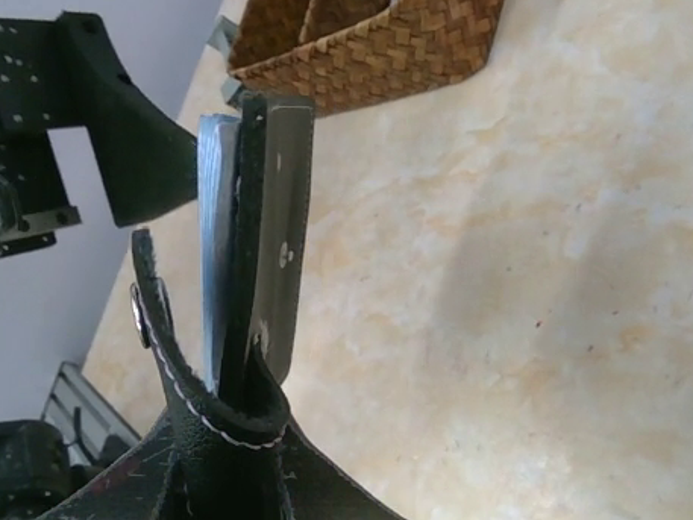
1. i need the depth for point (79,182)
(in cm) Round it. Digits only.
74
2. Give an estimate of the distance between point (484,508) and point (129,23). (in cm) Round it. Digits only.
66
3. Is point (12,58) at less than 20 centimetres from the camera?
no
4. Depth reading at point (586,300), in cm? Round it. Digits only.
33
